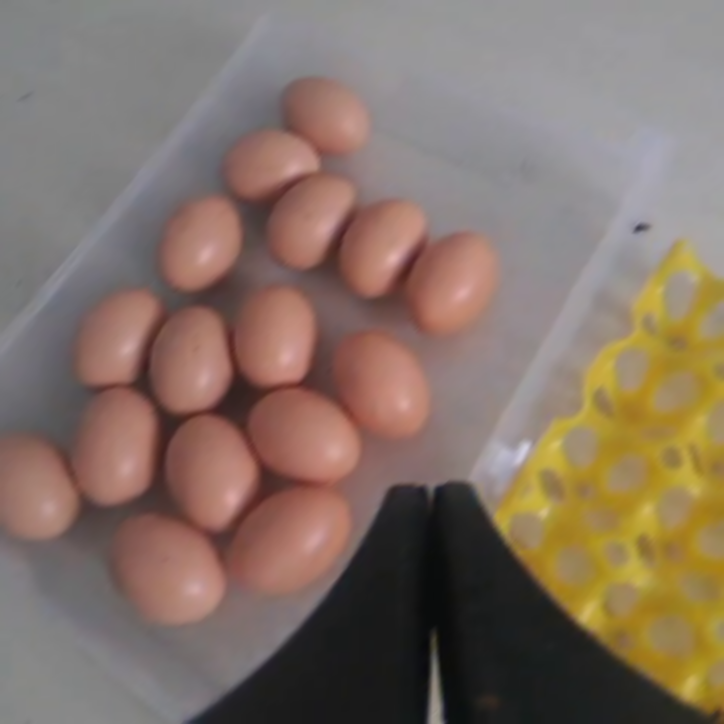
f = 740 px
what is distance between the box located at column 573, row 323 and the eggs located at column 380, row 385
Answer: 12.0 centimeters.
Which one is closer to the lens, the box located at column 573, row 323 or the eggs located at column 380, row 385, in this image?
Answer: The eggs.
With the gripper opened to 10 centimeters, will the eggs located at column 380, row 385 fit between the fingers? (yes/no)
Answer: Yes.
